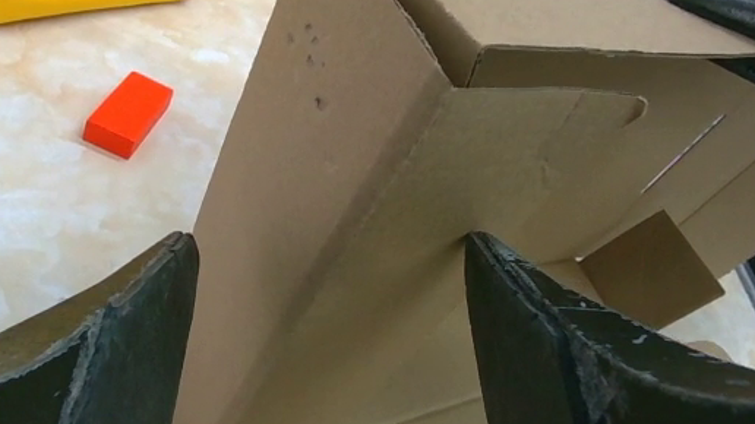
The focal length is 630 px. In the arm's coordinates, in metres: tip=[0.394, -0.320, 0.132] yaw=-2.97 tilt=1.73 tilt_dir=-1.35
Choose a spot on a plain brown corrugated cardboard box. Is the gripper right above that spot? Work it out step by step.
Plain brown corrugated cardboard box: at (487, 91)
Going straight down, the gripper lands at: (327, 247)
Error right in the picture ≈ 0.007 m
Error up in the picture ≈ -0.016 m, ignoring height (the point only appears above the landing spot because of the viewpoint)
Picture right, in the arm's axes = (cos(yaw), sin(yaw)) = (cos(-2.97), sin(-2.97)) = (-0.985, -0.171)
Picture up, in the arm's axes = (-sin(yaw), cos(yaw)) = (0.171, -0.985)
Move = error right × picture right + error up × picture up = 0.007 × (-0.985, -0.171) + (-0.016) × (0.171, -0.985) = (-0.010, 0.015) m
New position = tip + move = (0.394, -0.320) + (-0.010, 0.015) = (0.384, -0.305) m
Distance to move = √((-0.010)² + 0.015²) = 0.018 m
Lined up (within 0.02 m)? 0.018 < 0.02, so yes
